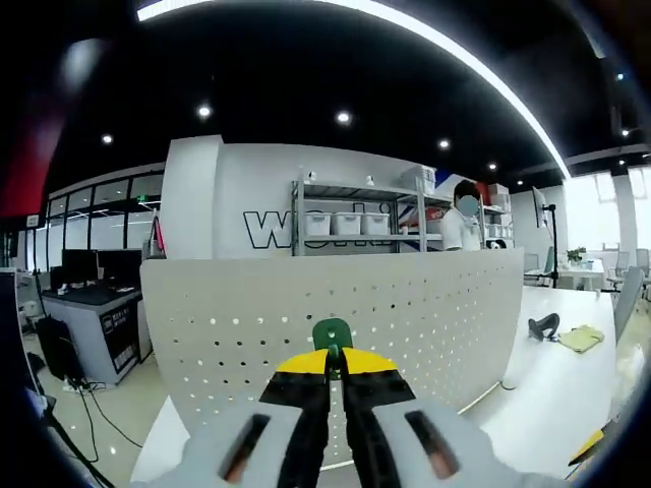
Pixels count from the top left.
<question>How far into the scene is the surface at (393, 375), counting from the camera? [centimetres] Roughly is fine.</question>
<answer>Approx. 7 centimetres</answer>
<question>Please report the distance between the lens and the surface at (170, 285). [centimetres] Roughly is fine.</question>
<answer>Approx. 18 centimetres</answer>
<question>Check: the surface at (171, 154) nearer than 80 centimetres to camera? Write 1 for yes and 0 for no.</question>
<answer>0</answer>
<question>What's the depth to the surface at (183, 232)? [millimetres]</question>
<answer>Approx. 1980 millimetres</answer>
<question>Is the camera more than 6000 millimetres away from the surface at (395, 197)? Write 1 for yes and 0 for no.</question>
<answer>0</answer>
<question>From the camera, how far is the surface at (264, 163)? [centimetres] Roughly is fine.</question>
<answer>Approx. 256 centimetres</answer>
